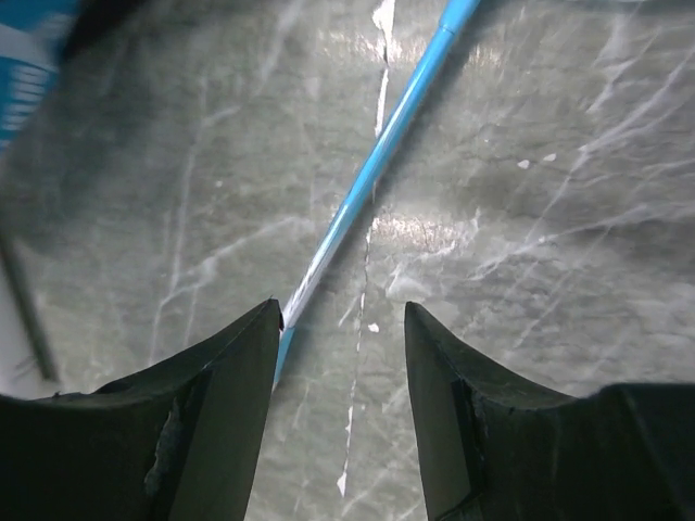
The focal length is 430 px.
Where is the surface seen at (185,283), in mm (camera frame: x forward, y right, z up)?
(304, -122, -18)

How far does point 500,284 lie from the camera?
8.28 inches

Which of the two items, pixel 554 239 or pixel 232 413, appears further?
pixel 554 239

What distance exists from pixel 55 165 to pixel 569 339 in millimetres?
365

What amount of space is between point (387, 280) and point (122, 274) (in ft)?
0.724

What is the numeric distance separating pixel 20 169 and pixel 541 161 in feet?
1.255

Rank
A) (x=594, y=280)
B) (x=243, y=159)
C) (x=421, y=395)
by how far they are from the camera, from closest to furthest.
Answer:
(x=421, y=395)
(x=594, y=280)
(x=243, y=159)

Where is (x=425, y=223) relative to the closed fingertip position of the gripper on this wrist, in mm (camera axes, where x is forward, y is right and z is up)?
(66, 40, 36)

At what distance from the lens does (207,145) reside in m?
0.254

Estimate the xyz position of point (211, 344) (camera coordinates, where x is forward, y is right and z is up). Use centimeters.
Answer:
(10.2, -3.5, -2.1)

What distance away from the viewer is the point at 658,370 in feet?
0.636

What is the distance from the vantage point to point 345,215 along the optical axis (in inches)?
7.97

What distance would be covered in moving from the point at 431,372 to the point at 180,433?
0.052 meters

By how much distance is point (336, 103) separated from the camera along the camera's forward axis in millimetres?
213

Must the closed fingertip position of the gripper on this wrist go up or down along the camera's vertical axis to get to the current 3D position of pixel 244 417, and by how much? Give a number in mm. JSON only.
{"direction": "down", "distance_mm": 21}

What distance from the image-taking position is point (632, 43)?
0.517ft

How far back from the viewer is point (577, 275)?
19.4cm

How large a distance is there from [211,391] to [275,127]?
17.9cm

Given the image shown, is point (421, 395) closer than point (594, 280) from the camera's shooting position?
Yes

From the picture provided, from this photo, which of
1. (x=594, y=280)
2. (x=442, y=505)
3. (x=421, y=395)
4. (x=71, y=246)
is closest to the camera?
(x=442, y=505)

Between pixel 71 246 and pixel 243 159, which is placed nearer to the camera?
pixel 243 159

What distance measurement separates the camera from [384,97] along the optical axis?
202mm

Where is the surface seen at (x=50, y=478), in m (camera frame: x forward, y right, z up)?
(0.045, -0.032, -0.023)

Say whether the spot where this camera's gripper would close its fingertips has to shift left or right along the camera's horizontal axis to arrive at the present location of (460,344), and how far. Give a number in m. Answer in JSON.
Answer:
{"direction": "right", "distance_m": 0.031}

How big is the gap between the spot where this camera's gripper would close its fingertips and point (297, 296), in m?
0.097

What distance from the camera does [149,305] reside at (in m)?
0.331

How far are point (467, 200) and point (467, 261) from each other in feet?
0.101
